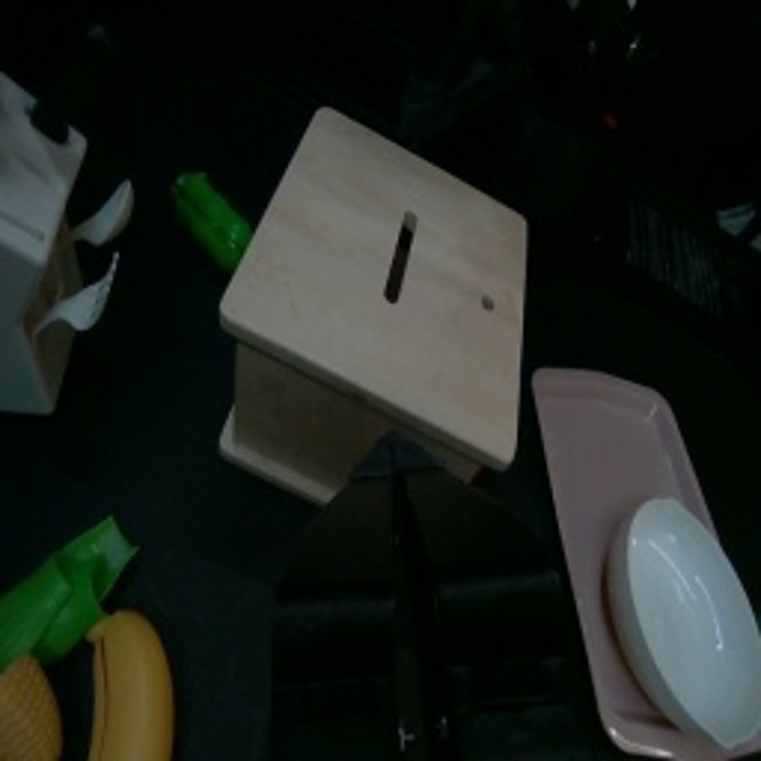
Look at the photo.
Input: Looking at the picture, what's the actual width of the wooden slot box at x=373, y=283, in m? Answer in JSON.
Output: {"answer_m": 0.148}
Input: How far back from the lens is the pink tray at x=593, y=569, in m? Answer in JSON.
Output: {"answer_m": 0.328}
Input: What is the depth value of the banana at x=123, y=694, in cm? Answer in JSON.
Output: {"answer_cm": 21.0}
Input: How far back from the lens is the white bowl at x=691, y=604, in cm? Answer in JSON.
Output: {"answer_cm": 31.9}
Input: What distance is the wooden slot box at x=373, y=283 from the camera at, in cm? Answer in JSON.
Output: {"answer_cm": 24.8}
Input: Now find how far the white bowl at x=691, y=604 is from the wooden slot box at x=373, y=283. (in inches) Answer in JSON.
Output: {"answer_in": 10.9}
